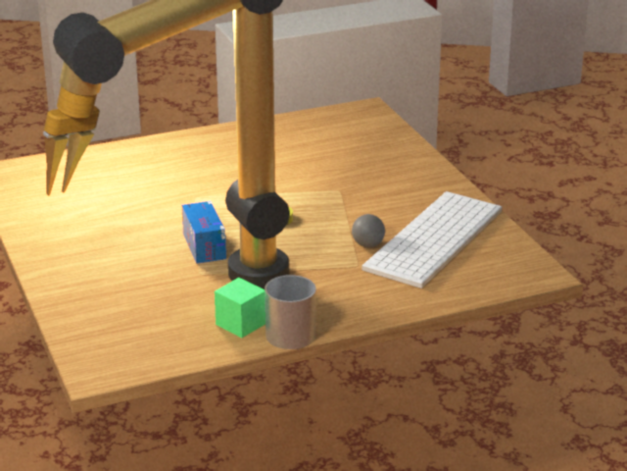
Checking: how far is the mug at pixel <290, 312> from my camera right now?
a. 4.81 m
b. 2.54 m
=> b.
So how far away from us is the spot at <399, 238> in this picture?
a. 1.44 m
b. 2.89 m
=> b.
Which is the far one, the spot at <292, 436> or the box at pixel <204, 232>?
a. the spot at <292, 436>
b. the box at pixel <204, 232>
=> a.
Find the distance between the keyboard at pixel <432, 239> and the camera.
a. 0.43 m
b. 0.81 m
c. 2.88 m
d. 1.53 m
=> c.
From this vantage point, how far off is the ball at pixel <368, 231>?
a. 5.95 m
b. 2.85 m
=> b.
I'd like to know how much farther the spot at <497, 40> is than the spot at <303, 326> from where the camera is.
a. 1.19 m
b. 2.47 m
c. 0.57 m
=> b.
Report the depth value at the spot at <391, 350>.
a. 0.91 m
b. 1.83 m
c. 0.45 m
d. 3.68 m
=> d.
How far does the camera sit from the spot at <155, 450>?
a. 1.56 m
b. 3.32 m
=> b.
